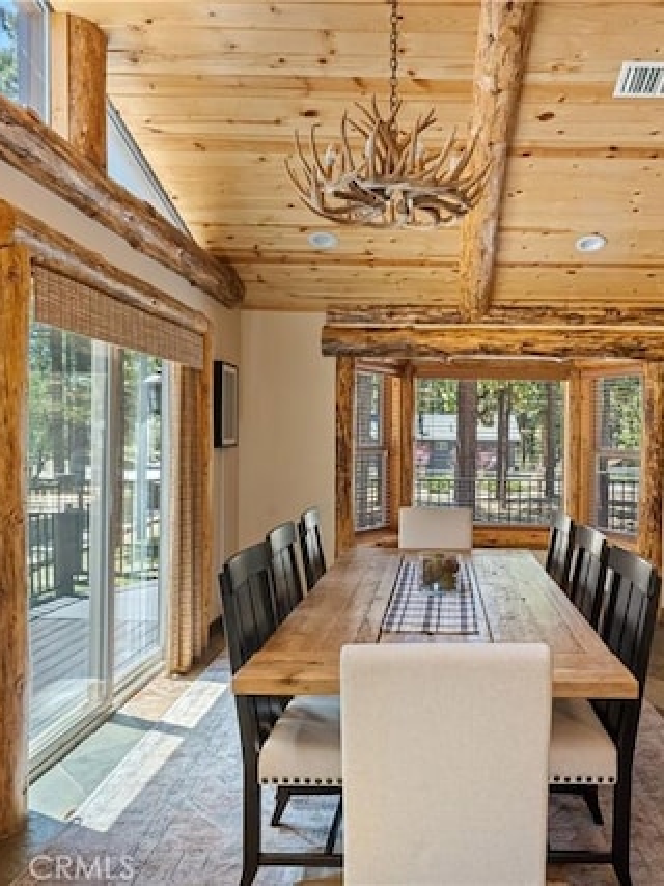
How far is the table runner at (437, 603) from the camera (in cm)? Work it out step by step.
Edges: (382, 621), (481, 621)
True size ≈ 36.0 cm
Size in pixels = 481 − 382 = 99 px
Focal length ≈ 760 px
Distance from the camera = focal length × true size ÷ size in pixels = 760 × 36.0 ÷ 99 = 276.4 cm
